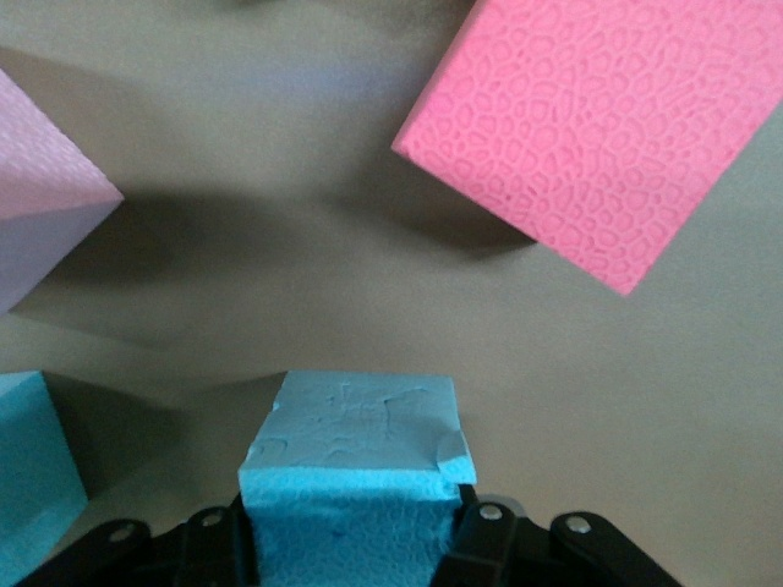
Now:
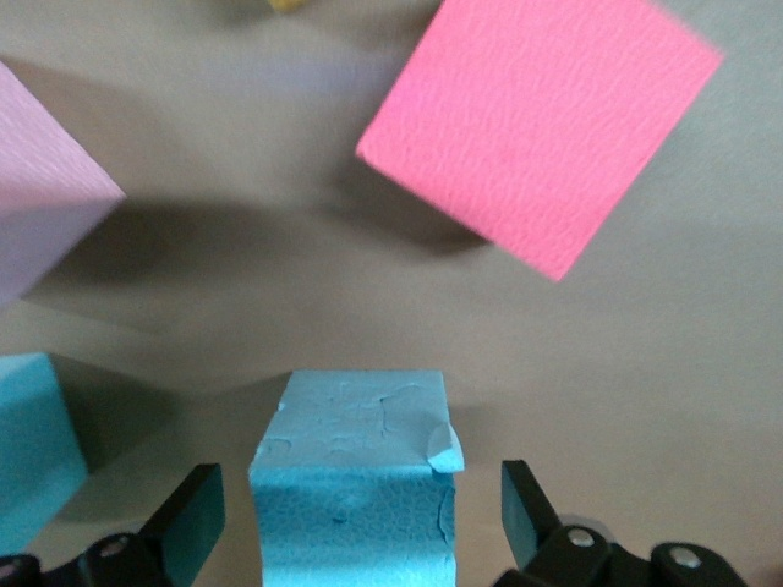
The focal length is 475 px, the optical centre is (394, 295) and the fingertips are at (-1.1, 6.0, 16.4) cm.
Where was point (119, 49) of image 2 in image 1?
[115, 34]
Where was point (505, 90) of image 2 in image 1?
[574, 75]
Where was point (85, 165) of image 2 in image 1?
[78, 166]
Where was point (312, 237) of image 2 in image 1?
[330, 241]
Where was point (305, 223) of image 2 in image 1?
[322, 225]
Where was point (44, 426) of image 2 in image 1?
[40, 450]
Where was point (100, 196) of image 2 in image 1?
[96, 199]
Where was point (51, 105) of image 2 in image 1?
[40, 98]
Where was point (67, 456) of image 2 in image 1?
[65, 481]
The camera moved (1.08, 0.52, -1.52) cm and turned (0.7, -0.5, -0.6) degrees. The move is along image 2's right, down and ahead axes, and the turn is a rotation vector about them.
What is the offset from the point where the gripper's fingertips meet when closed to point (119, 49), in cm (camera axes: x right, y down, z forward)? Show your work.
In image 1: (115, 34)
Lens distortion: small
Without the rotation = (115, 34) rotated by (-0.7, 0.5, 0.6) degrees = (125, 40)
Shift in y = 40 - 49 = -9 px, too small to triangulate
Depth by eye: about 15.4 cm
Right of the camera: about -9.0 cm
Down from the camera: about -8.1 cm
Offset = (right, down, depth) - fingertips = (-9.0, -8.1, 15.4) - (-1.1, 6.0, 16.4) = (-7.9, -14.1, -1.0) cm
Between the fingers? no
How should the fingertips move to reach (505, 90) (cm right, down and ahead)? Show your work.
In image 1: (574, 75)
Lens distortion: small
Without the rotation = (574, 75) rotated by (-0.7, 0.5, 0.6) degrees = (580, 83)
Shift in x = 580 - 505 = 75 px
Pixels from centre = 580 - 394 = 186 px
Depth = (focal length * move right - pixels from centre * move ahead) / shift = (475 * 1.08 - 186 * (-1.52)) / 75 = (513 - (-282.72)) / 75 = 795.72 / 75 = 10.6 cm
Right of the camera = (x - centre x) * depth / focal length = (505 - 394) * 10.6 / 475 = 2.5 cm
Down from the camera = (y - centre y) * depth / focal length = (90 - 295) * 10.6 / 475 = -4.6 cm
Offset = (right, down, depth) - fingertips = (2.5, -4.6, 10.6) - (-1.1, 6.0, 16.4) = (3.6, -10.6, -5.8) cm
Between the fingers? no
